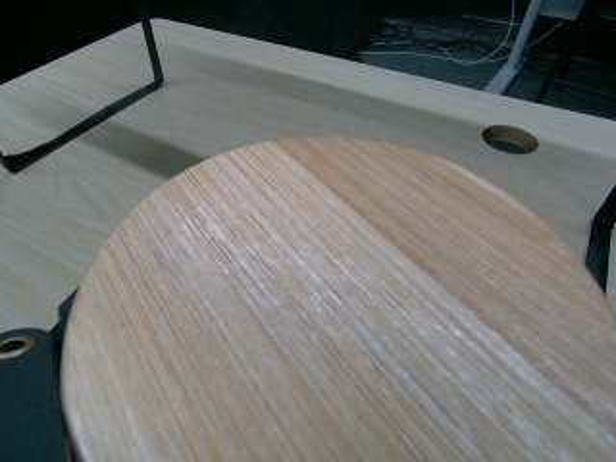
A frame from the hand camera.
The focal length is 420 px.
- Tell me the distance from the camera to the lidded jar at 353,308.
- 6.8 centimetres
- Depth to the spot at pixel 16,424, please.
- 5.4 centimetres
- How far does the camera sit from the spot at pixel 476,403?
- 5.9 centimetres
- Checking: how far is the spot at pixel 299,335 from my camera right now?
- 6.5 centimetres
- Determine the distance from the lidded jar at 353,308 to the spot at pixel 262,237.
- 2.2 centimetres
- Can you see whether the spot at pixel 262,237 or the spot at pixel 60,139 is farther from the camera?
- the spot at pixel 60,139
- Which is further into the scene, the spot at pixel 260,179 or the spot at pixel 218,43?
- the spot at pixel 218,43
